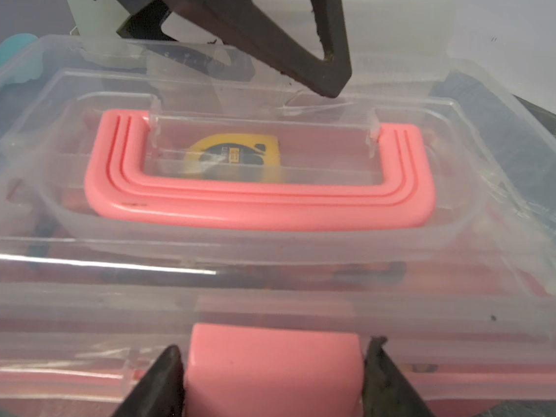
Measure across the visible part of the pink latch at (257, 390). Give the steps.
Real span ≈ 4.4 cm
Opposite edges: (186, 388), (360, 394)
Apparent span = √((360 − 186)² + (394 − 388)²) = 174 px
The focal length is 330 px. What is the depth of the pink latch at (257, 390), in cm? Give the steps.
Depth = focal length × real span / apparent span = 330 × 4.4 / 174 = 8.3 cm
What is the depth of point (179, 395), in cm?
8.8
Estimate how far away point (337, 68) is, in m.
0.135
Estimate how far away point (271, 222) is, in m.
0.108
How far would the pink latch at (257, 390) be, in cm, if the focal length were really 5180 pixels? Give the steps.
Depth = focal length × real span / apparent span = 5180 × 4.4 / 174 = 131.0 cm
